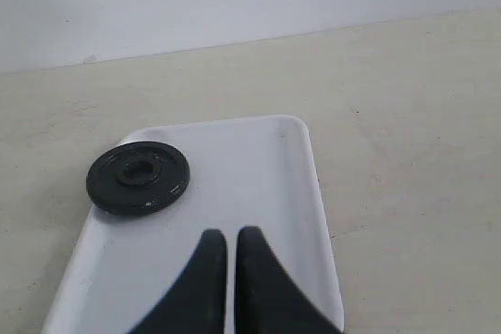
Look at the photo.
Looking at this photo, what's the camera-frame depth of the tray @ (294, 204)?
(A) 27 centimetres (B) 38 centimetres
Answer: (B) 38 centimetres
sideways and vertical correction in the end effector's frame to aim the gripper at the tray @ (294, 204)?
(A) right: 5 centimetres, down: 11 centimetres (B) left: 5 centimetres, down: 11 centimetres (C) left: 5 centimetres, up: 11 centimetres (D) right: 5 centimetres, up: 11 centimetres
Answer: (A) right: 5 centimetres, down: 11 centimetres
